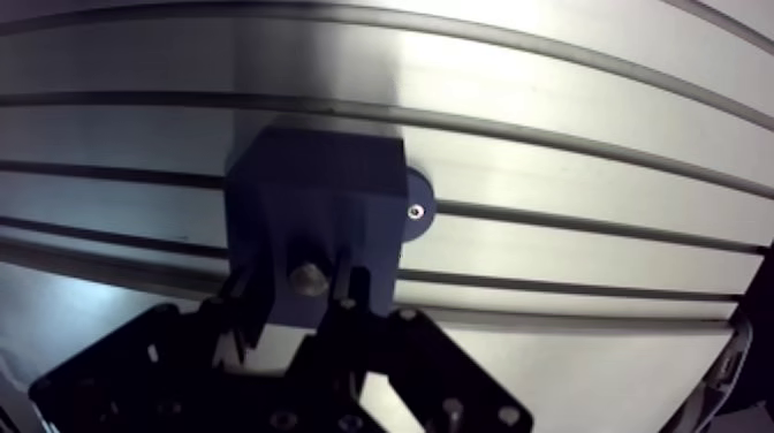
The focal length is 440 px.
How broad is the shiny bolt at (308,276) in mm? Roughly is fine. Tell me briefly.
Something like 16 mm.
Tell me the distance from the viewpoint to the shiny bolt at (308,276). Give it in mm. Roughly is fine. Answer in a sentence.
I'd say 178 mm.
